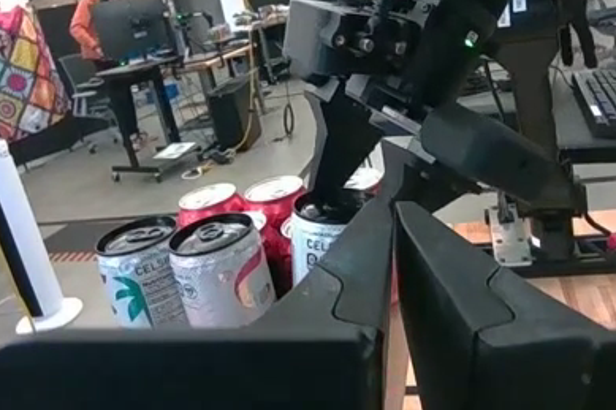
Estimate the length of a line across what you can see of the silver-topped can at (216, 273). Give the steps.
True span: about 5.3 cm
Edges: (179, 285), (265, 259)
Span in the image = sqrt((265 - 179)^2 + (285 - 259)^2) = 90 px
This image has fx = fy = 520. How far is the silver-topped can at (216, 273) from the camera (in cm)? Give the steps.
Depth = focal length * true span / span in the image = 520 * 5.3 / 90 = 30.6 cm
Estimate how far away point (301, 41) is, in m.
0.268
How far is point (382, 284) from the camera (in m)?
0.068
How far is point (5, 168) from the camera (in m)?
2.264
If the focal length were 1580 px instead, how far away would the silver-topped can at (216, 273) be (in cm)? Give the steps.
Depth = focal length * true span / span in the image = 1580 * 5.3 / 90 = 93.0 cm
